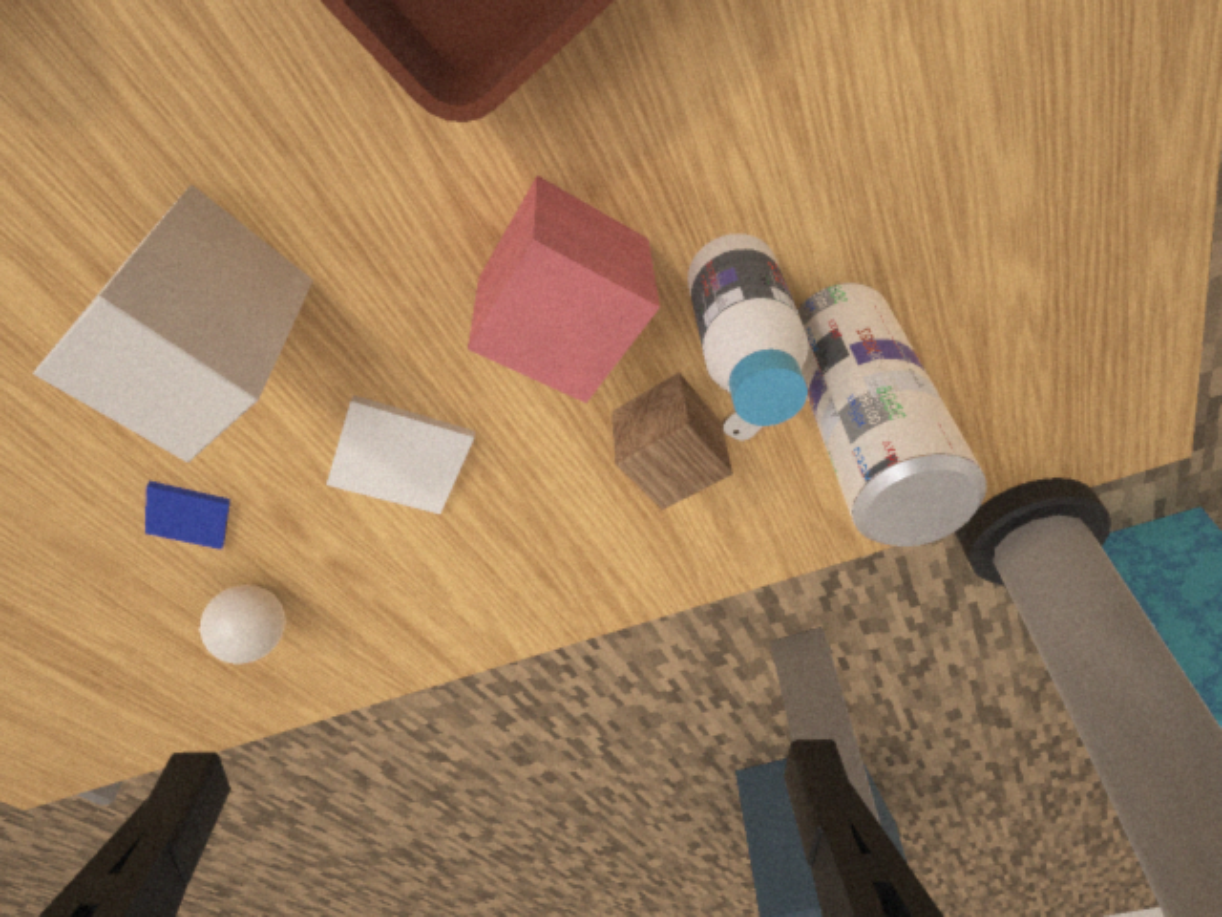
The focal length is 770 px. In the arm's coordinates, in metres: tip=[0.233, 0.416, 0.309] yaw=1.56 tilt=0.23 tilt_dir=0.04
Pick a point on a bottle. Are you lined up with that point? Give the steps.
Bottle: at (749, 327)
Spot straight below the gripper: (544, 89)
Error right in the picture ≈ 0.084 m
Error up in the picture ≈ -0.068 m
Picture right, in the arm's axes = (cos(yaw), sin(yaw)) = (cos(1.56), sin(1.56)) = (0.011, 1.000)
Picture up, in the arm's axes = (-sin(yaw), cos(yaw)) = (-1.000, 0.011)
Move = error right × picture right + error up × picture up = 0.084 × (0.011, 1.000) + (-0.068) × (-1.000, 0.011) = (0.069, 0.083) m
Target = tip + move = (0.233, 0.416) + (0.069, 0.083) = (0.302, 0.499) m
Distance to move = √(0.069² + 0.083²) = 0.108 m
Lined up (within 0.02 m)? 0.108 ≥ 0.02, so no
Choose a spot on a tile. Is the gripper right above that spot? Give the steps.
Tile: at (398, 455)
Spot straight below the gripper: (544, 89)
Error right in the picture ≈ -0.091 m
Error up in the picture ≈ -0.201 m
Picture right, in the arm's axes = (cos(yaw), sin(yaw)) = (cos(1.56), sin(1.56)) = (0.011, 1.000)
Picture up, in the arm's axes = (-sin(yaw), cos(yaw)) = (-1.000, 0.011)
Move = error right × picture right + error up × picture up = -0.091 × (0.011, 1.000) + (-0.201) × (-1.000, 0.011) = (0.200, -0.093) m
Target = tip + move = (0.233, 0.416) + (0.200, -0.093) = (0.433, 0.323) m
Distance to move = √(0.200² + (-0.093)²) = 0.221 m
Lined up (within 0.02 m)? 0.221 ≥ 0.02, so no
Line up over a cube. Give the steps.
Cube: at (564, 293)
Spot straight below the gripper: (544, 89)
Error right in the picture ≈ 0.008 m
Error up in the picture ≈ -0.060 m
Picture right, in the arm's axes = (cos(yaw), sin(yaw)) = (cos(1.56), sin(1.56)) = (0.011, 1.000)
Picture up, in the arm's axes = (-sin(yaw), cos(yaw)) = (-1.000, 0.011)
Move = error right × picture right + error up × picture up = 0.008 × (0.011, 1.000) + (-0.060) × (-1.000, 0.011) = (0.060, 0.007) m
Target = tip + move = (0.233, 0.416) + (0.060, 0.007) = (0.293, 0.423) m
Distance to move = √(0.060² + 0.007²) = 0.060 m
Lined up already (within 0.02 m)? 0.060 ≥ 0.02, so no
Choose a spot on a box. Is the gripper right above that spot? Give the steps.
Box: at (182, 329)
Spot straight below the gripper: (544, 89)
Error right in the picture ≈ -0.138 m
Error up in the picture ≈ -0.061 m
Picture right, in the arm's axes = (cos(yaw), sin(yaw)) = (cos(1.56), sin(1.56)) = (0.011, 1.000)
Picture up, in the arm's axes = (-sin(yaw), cos(yaw)) = (-1.000, 0.011)
Move = error right × picture right + error up × picture up = -0.138 × (0.011, 1.000) + (-0.061) × (-1.000, 0.011) = (0.059, -0.139) m
Target = tip + move = (0.233, 0.416) + (0.059, -0.139) = (0.292, 0.277) m
Distance to move = √(0.059² + (-0.139)²) = 0.151 m
Lined up (within 0.02 m)? 0.151 ≥ 0.02, so no
